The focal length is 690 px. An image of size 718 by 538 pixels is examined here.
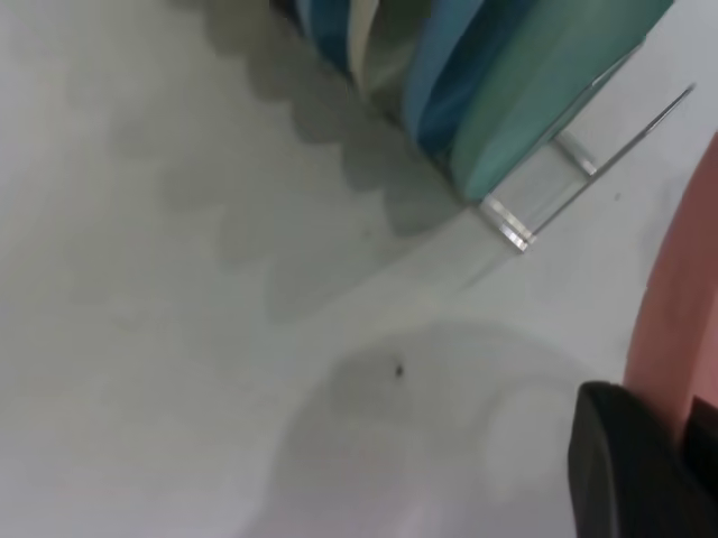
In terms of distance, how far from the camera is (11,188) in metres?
0.328

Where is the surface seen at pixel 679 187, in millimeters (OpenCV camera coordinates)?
(211, -61, 469)

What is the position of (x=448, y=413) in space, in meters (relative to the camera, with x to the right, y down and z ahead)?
(0.042, 0.070, 0.353)

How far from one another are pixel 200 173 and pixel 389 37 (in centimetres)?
12.0

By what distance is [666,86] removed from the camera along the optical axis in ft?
1.658

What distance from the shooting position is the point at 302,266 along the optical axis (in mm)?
359

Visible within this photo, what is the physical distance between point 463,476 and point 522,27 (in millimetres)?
211

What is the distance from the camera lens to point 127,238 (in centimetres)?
33.7

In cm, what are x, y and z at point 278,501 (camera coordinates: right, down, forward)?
(-4.0, 10.2, 31.2)

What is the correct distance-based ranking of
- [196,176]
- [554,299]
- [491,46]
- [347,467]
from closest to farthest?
1. [491,46]
2. [347,467]
3. [196,176]
4. [554,299]

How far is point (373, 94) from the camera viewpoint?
36.0 cm

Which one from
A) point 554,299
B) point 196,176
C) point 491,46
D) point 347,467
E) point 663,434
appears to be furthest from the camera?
point 554,299

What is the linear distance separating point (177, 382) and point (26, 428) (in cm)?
6.4

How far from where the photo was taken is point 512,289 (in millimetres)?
394

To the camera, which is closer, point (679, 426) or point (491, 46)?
point (679, 426)

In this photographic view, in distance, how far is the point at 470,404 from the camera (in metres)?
0.359

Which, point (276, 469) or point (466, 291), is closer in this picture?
point (276, 469)

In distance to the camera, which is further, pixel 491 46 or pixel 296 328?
pixel 296 328

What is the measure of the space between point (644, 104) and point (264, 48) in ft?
0.885

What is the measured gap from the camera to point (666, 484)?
92 millimetres

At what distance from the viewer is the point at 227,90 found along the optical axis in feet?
1.270

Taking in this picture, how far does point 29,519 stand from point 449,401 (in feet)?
0.645

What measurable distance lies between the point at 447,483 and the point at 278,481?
83mm
